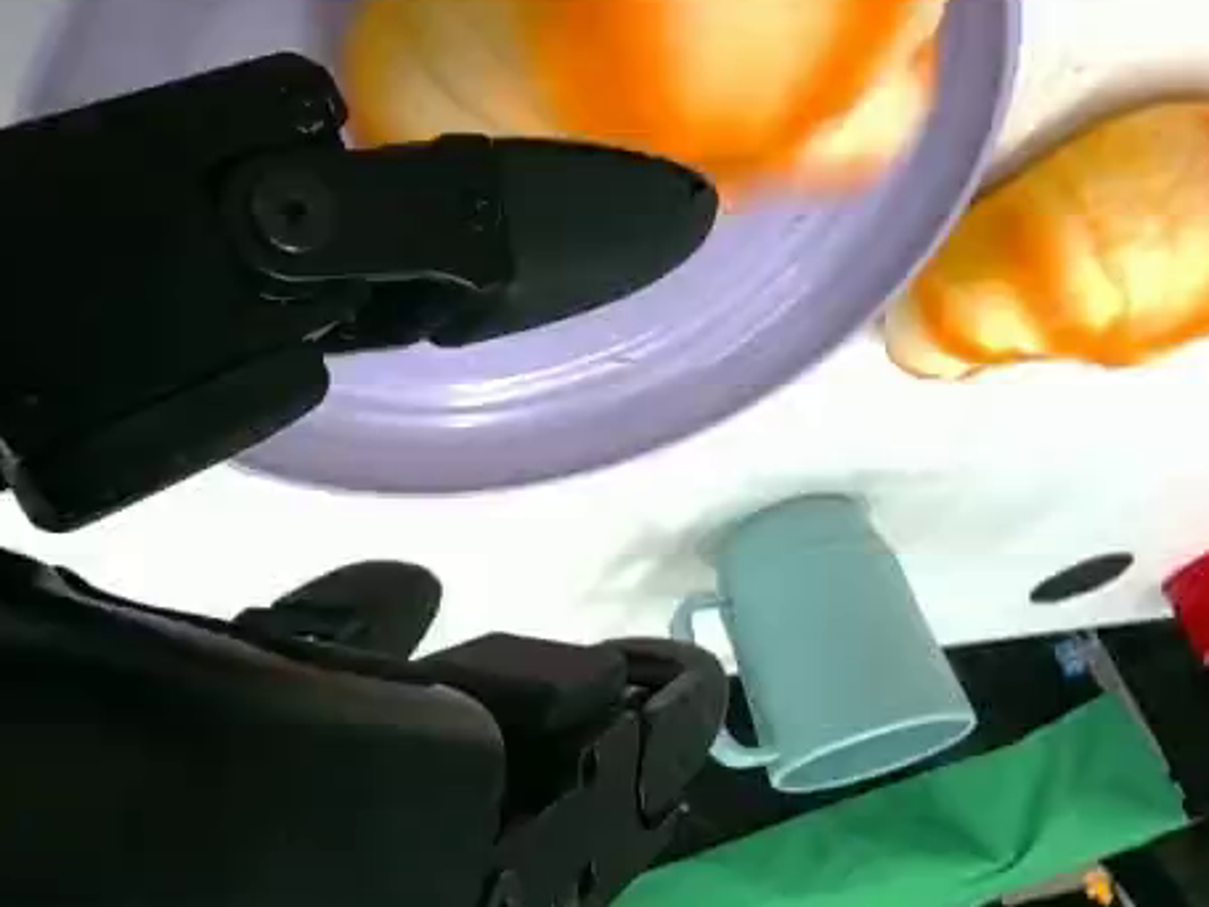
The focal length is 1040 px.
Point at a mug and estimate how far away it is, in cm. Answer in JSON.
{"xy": [831, 643], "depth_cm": 38.1}
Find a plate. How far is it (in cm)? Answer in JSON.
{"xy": [552, 401], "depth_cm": 29.0}
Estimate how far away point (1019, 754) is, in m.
0.921
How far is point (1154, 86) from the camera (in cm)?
25.4
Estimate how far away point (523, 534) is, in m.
0.377
